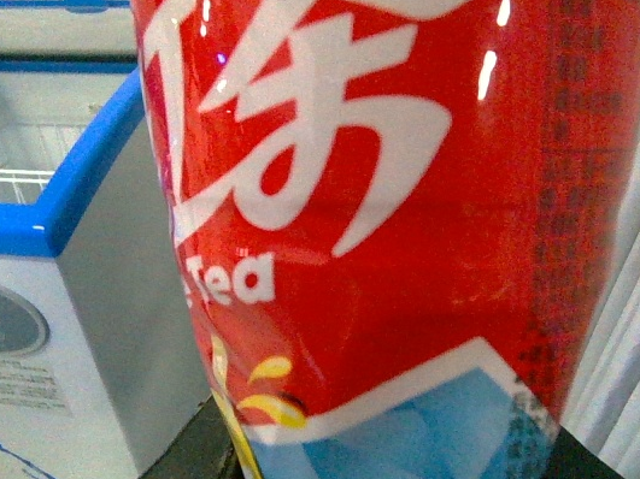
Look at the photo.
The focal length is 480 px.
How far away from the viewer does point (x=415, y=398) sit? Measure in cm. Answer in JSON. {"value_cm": 6.1}
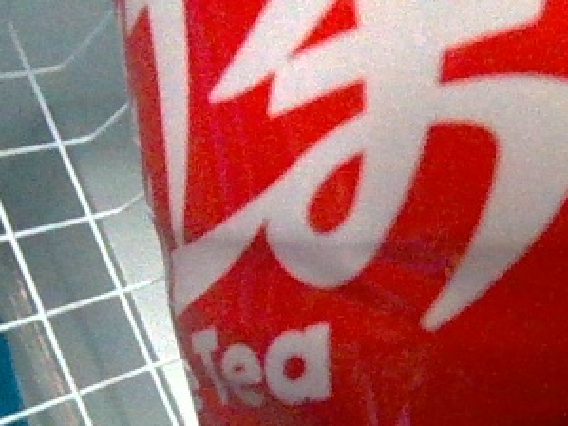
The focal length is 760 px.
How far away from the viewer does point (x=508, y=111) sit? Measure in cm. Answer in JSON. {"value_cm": 5.5}
